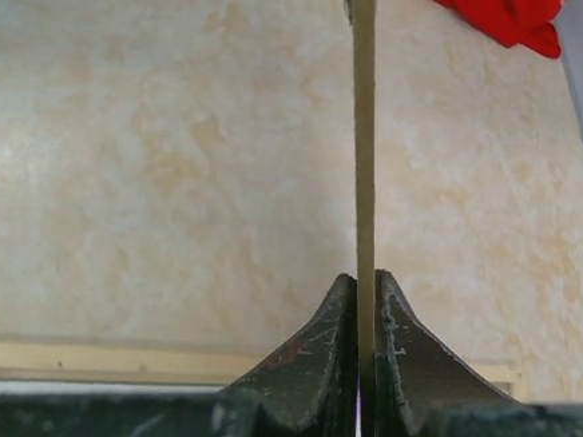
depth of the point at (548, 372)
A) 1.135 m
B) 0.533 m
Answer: B
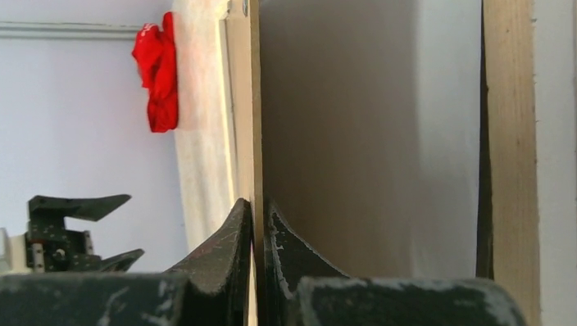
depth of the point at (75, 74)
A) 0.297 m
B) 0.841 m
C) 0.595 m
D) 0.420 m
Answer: B
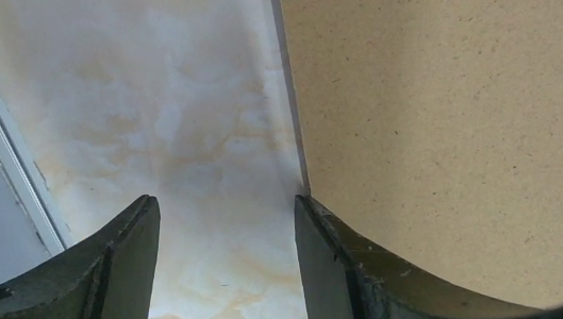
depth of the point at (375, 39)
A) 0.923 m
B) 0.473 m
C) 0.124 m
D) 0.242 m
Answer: C
